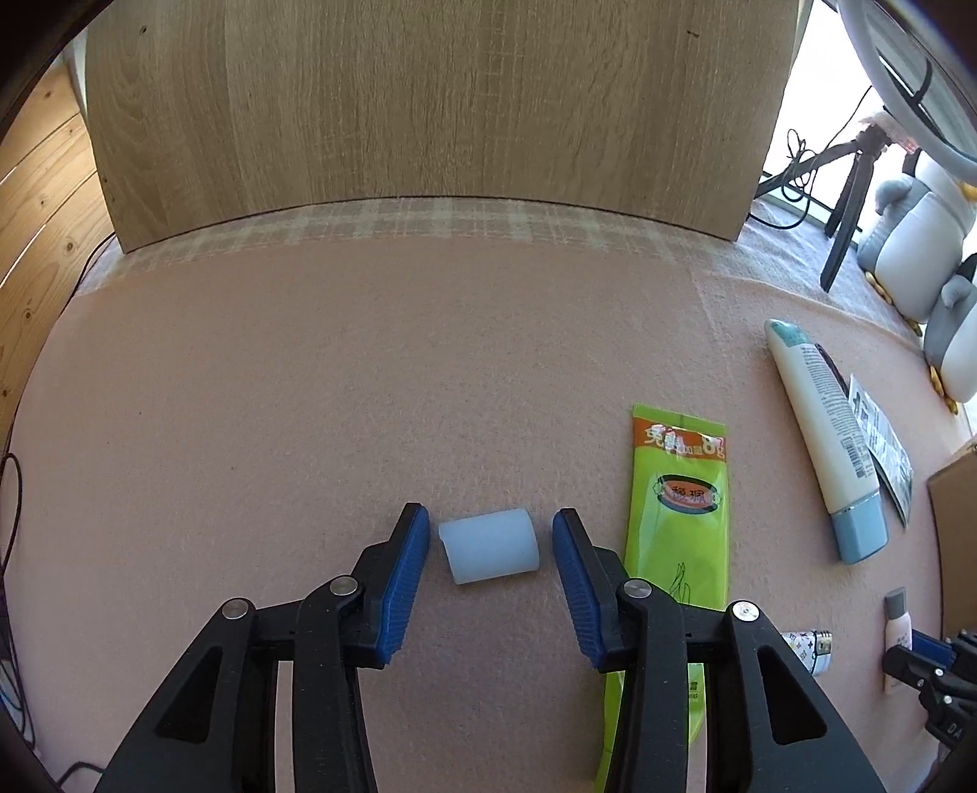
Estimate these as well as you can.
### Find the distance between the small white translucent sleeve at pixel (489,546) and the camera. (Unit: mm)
around 114 mm

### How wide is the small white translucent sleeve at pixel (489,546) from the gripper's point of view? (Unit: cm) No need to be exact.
around 3 cm

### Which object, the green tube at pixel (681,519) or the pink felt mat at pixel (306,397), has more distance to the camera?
the pink felt mat

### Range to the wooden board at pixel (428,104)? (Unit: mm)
around 166 mm

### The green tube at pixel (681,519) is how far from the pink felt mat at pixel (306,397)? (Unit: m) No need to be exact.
around 0.16 m

